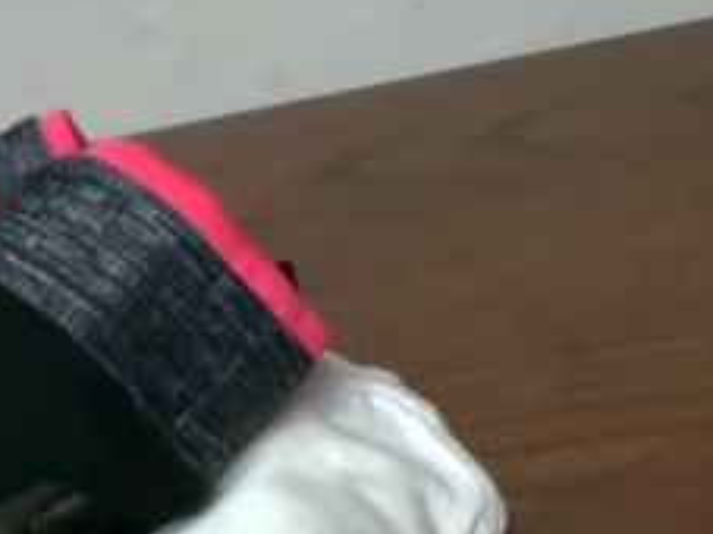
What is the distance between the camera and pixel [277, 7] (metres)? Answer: 0.602 m.
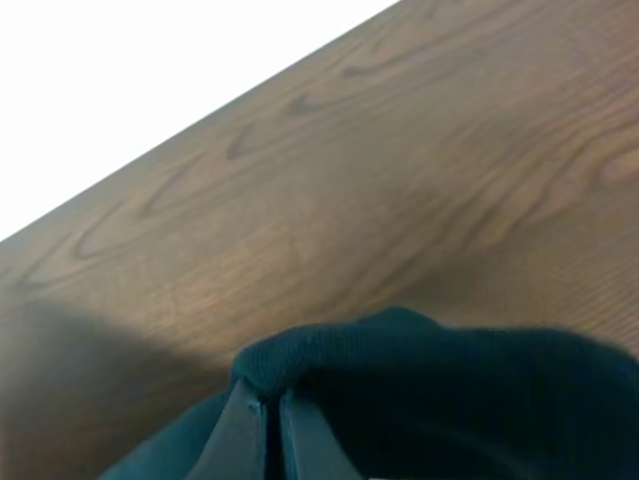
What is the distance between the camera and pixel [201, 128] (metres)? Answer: 0.615 m.
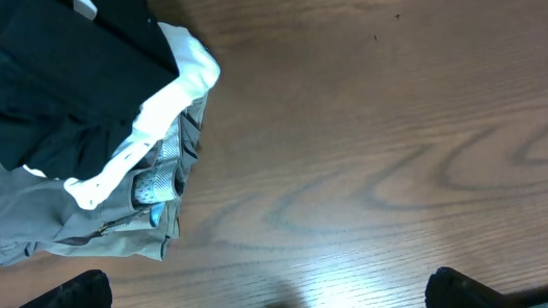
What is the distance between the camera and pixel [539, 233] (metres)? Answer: 0.401 m.
